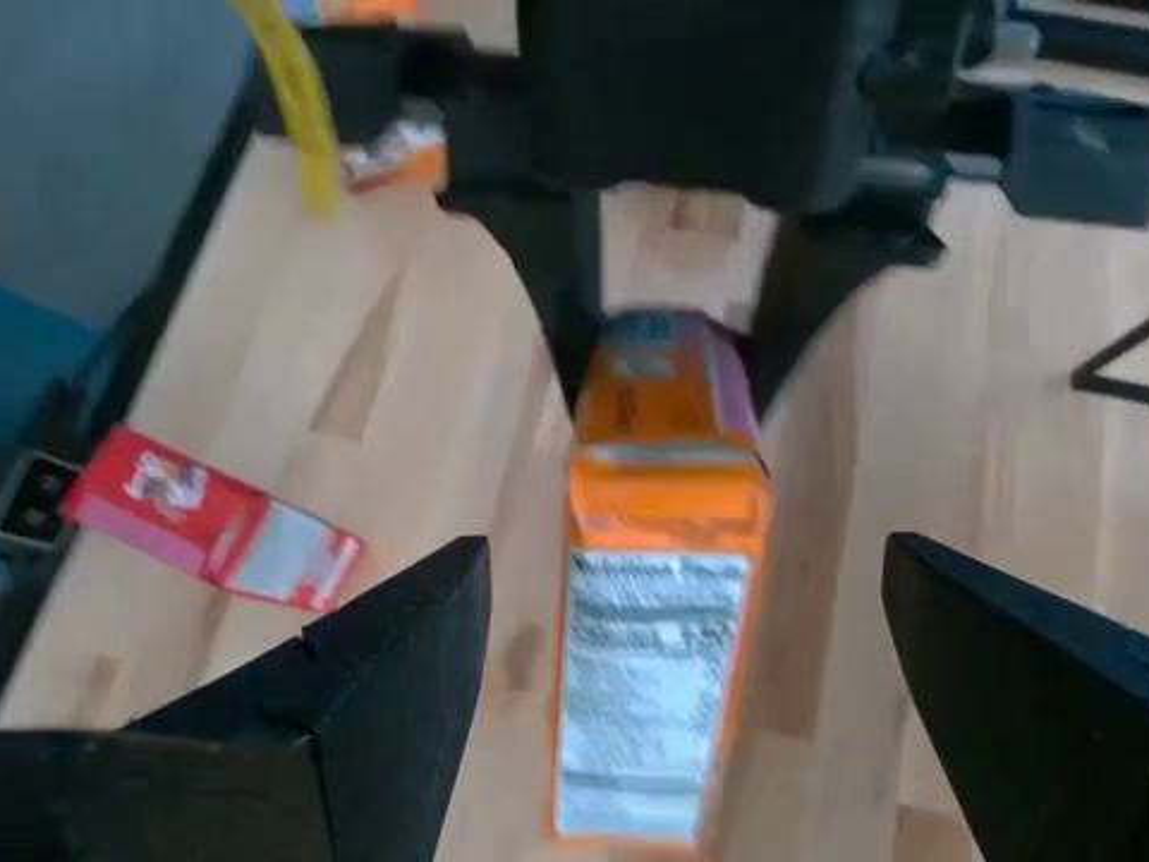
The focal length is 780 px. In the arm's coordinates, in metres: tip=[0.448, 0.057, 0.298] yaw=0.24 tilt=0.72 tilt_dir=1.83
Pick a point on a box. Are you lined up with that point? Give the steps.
Box: at (159, 501)
Going straight down, the gripper lands at: (679, 609)
Offset right in the image ≈ -0.190 m
Offset up in the image ≈ 0.056 m
Image right, in the arm's axes = (cos(yaw), sin(yaw)) = (cos(0.24), sin(0.24)) = (0.971, 0.238)
Image up, in the arm's axes = (-sin(yaw), cos(yaw)) = (-0.238, 0.971)
Move = offset right × image right + offset up × image up = -0.190 × (0.971, 0.238) + 0.056 × (-0.238, 0.971) = (-0.198, 0.009) m
New position = tip + move = (0.448, 0.057) + (-0.198, 0.009) = (0.250, 0.066) m
Length of the move = √((-0.198)² + 0.009²) = 0.198 m
Lined up (within 0.02 m)? 0.198 ≥ 0.02, so no
